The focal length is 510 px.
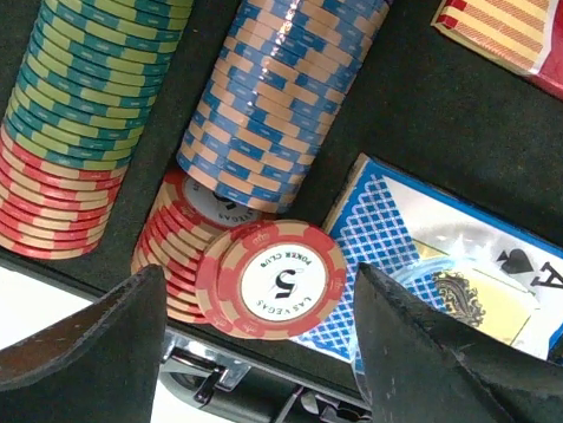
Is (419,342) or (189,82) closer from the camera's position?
(419,342)

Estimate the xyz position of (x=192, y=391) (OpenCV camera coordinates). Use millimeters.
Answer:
(-39, 78, 218)

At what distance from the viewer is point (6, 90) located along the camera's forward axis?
0.488 feet

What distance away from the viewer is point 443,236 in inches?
6.36

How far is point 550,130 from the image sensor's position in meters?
0.163

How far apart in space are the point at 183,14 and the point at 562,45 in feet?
0.353

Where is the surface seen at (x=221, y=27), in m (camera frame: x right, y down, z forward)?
(-0.018, -0.053, 0.147)

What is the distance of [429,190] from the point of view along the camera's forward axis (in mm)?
157

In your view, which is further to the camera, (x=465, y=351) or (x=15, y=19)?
(x=15, y=19)

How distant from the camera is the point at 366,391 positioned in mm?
155

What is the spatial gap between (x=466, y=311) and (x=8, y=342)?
19.9 centimetres

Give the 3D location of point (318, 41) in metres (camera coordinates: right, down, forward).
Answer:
(0.009, -0.044, 0.134)

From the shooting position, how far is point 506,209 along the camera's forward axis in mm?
169

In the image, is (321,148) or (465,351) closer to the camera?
(465,351)

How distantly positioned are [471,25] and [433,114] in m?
0.027

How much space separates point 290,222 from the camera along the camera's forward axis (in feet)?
0.486

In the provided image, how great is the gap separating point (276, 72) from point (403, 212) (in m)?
0.058

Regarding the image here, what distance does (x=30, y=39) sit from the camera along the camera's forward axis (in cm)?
14.5

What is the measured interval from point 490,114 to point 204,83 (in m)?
0.089

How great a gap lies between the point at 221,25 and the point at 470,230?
99 mm

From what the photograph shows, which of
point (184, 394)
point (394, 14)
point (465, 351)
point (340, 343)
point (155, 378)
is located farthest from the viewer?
point (184, 394)

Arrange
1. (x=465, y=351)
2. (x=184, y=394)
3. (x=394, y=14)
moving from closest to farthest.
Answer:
(x=465, y=351) → (x=394, y=14) → (x=184, y=394)

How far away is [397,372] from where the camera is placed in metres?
0.102
